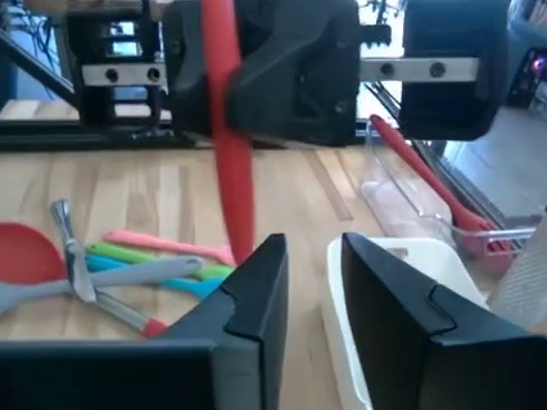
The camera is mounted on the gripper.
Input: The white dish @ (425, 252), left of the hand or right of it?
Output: right
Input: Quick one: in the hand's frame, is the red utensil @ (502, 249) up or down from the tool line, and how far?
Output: down: 17.2 centimeters
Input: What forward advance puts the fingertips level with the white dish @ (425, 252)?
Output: around 29.6 centimeters
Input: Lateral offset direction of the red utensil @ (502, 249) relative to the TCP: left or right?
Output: right
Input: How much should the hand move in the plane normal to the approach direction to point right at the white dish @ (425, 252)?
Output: right: 14.3 centimeters, down: 17.0 centimeters
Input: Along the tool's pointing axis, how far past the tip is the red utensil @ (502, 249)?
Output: around 30.6 centimeters
